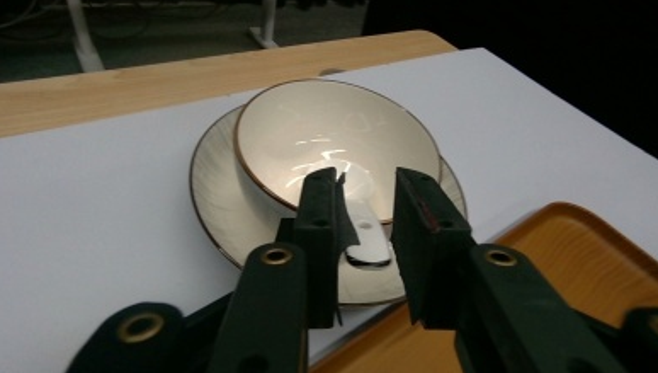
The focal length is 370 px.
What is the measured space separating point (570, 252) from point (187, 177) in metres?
0.246

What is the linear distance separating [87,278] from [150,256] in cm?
2.8

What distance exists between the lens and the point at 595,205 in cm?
27.3

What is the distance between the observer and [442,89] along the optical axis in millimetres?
333

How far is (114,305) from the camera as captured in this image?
0.166m

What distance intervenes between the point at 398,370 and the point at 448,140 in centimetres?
17.9

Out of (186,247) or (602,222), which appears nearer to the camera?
(186,247)

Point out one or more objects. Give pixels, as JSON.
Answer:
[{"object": "saucer", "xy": [216, 189]}, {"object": "bowl", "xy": [335, 138]}]

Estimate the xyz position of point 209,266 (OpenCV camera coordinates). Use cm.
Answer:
(-6.0, 4.0, 18.6)

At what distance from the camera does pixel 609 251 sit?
24.5 cm

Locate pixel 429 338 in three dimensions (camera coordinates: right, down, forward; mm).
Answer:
(50, 75, 183)

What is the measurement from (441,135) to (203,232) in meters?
0.192

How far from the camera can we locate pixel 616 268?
0.238 metres

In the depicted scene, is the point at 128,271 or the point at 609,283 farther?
the point at 609,283

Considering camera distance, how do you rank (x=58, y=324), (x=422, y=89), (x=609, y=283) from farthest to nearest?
(x=422, y=89)
(x=609, y=283)
(x=58, y=324)

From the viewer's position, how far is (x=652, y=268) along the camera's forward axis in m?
0.237

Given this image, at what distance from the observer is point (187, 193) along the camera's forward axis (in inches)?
8.26

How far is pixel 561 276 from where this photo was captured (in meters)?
0.225
